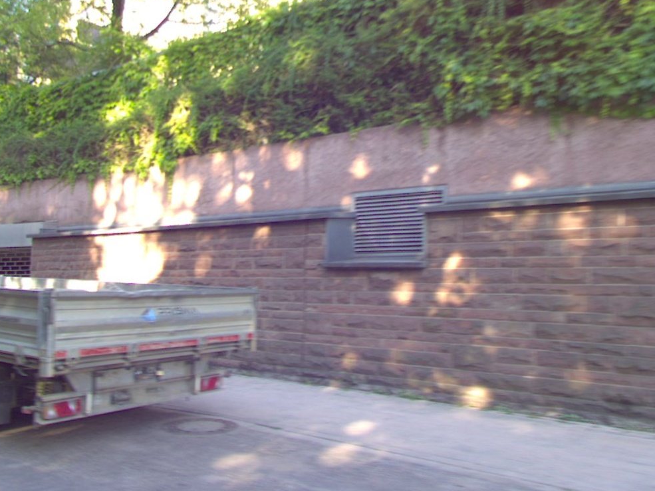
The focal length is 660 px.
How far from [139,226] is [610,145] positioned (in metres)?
7.50

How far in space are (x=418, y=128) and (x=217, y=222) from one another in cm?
343

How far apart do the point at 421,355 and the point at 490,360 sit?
87 centimetres

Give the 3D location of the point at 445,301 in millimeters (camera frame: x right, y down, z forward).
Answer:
(1420, 660, 8167)

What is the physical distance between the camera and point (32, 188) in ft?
48.2

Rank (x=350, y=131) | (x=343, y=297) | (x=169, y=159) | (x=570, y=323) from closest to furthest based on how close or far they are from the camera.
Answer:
(x=570, y=323) → (x=343, y=297) → (x=350, y=131) → (x=169, y=159)

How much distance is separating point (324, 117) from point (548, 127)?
3360mm

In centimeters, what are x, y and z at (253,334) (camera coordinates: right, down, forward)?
(-78, 91, 691)

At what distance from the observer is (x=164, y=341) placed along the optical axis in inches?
231

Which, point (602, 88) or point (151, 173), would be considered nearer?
point (602, 88)

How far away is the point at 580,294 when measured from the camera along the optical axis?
7.32 m

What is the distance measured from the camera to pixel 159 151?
12210 millimetres

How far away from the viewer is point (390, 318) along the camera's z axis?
8.58 m

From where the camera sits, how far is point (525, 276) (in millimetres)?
7644

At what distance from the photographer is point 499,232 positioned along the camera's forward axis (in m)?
7.87

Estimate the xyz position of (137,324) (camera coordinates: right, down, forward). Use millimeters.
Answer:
(-1649, 668, 5621)

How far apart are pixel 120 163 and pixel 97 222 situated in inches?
50.3

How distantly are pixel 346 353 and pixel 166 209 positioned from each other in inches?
198

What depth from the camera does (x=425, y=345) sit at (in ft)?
27.2

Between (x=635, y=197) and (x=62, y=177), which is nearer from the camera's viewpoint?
(x=635, y=197)

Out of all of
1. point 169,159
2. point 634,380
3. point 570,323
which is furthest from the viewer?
point 169,159

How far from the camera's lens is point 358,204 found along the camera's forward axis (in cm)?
981
